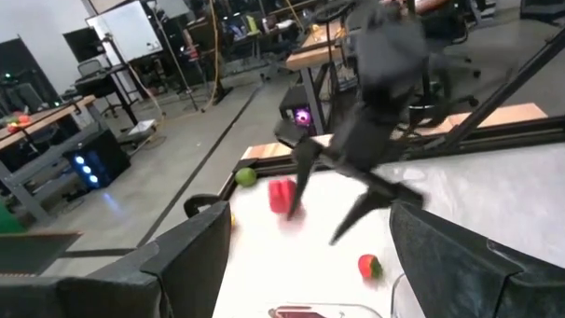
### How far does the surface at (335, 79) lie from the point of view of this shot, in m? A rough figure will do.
2.87

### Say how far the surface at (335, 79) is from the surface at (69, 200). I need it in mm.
3135

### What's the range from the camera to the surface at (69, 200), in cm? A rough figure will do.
331

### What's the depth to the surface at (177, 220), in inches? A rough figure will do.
92

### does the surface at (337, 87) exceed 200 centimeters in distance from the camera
yes

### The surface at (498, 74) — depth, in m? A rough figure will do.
2.69

